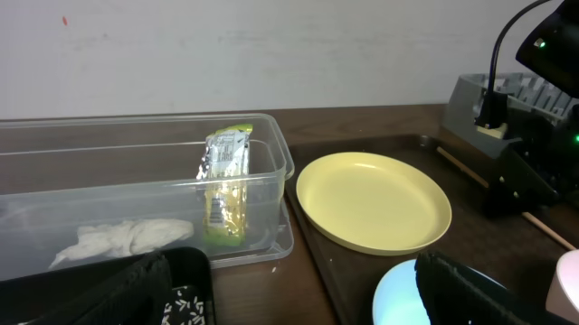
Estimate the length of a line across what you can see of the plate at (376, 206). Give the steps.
Real size ≈ 18.0 cm
Opposite edges: (297, 181), (448, 227)
Size in the image = √((448 - 297)² + (227 - 181)²) = 158 px
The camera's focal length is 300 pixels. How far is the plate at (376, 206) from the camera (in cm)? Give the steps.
Distance from the camera = focal length × real size / size in the image = 300 × 18.0 / 158 = 34.2 cm
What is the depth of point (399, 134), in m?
0.548
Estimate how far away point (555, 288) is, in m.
0.232
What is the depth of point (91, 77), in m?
0.515
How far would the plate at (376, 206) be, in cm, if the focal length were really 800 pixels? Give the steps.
Distance from the camera = focal length × real size / size in the image = 800 × 18.0 / 158 = 91.1 cm
